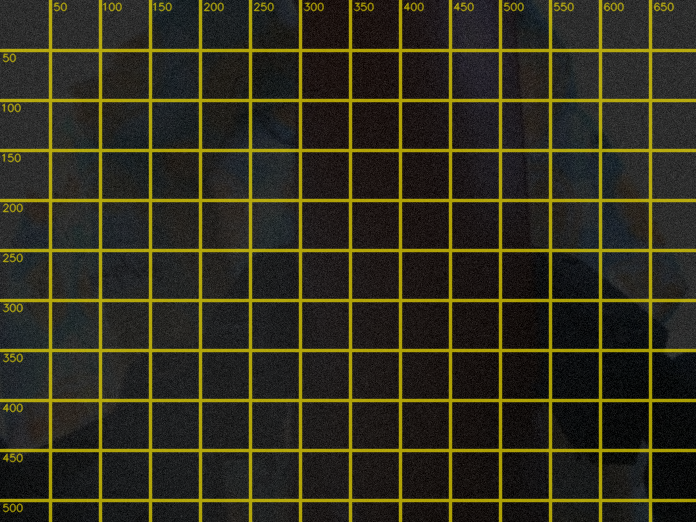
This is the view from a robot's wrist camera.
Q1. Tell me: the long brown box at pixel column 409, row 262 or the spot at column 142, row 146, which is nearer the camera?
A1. the long brown box at pixel column 409, row 262

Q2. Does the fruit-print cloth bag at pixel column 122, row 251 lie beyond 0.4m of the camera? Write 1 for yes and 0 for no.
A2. 0

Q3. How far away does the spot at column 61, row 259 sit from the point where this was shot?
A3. approximately 0.200m

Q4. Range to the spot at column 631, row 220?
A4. approximately 0.209m

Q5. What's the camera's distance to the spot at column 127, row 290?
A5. approximately 0.142m

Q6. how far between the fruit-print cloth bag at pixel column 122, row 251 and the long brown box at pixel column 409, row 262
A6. approximately 0.099m

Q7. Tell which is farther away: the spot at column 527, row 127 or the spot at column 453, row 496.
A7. the spot at column 527, row 127

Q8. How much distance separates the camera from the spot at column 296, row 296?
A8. approximately 0.086m

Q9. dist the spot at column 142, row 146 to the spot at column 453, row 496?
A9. approximately 0.159m

